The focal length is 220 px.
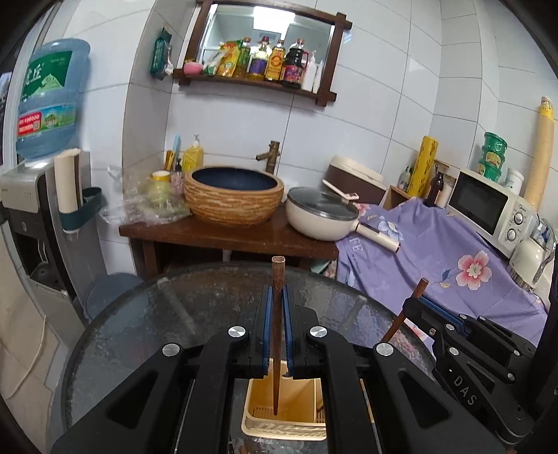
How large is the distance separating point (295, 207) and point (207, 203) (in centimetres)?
29.6

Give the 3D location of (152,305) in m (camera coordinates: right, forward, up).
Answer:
(-0.267, 0.379, -0.149)

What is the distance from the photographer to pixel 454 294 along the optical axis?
0.57 meters

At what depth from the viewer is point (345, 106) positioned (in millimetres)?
906

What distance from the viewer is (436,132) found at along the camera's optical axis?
0.93 meters

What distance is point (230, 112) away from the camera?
34.16 inches

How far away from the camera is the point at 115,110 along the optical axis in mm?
450

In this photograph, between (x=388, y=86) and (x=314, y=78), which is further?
(x=388, y=86)

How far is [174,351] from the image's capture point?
0.215 feet

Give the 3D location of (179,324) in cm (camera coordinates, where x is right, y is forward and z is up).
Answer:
(-19.5, 36.1, -17.6)

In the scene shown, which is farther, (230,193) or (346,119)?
(346,119)

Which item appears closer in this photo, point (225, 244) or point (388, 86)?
point (225, 244)

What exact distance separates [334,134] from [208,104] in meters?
0.64

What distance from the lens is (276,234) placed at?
0.76 metres

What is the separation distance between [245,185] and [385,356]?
0.91 meters

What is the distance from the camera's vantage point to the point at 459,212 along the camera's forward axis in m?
0.74

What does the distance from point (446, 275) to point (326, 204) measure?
571mm
